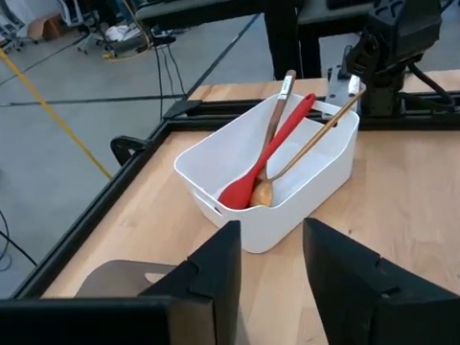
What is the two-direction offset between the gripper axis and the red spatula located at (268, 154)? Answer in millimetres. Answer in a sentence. You'd move 23 mm right and 48 mm down.
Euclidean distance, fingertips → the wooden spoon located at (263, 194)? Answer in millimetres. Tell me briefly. roughly 248 mm
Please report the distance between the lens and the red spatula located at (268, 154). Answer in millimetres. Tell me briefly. Depth: 373 mm.
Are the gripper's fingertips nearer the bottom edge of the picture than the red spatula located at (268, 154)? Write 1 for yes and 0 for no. 1.
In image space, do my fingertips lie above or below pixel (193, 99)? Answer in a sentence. In the photo, the fingertips are below pixel (193, 99).
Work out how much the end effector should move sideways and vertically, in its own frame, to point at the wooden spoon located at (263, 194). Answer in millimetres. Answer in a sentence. Go 15 mm right and 86 mm down.
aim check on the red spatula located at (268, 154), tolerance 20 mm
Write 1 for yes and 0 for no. 0
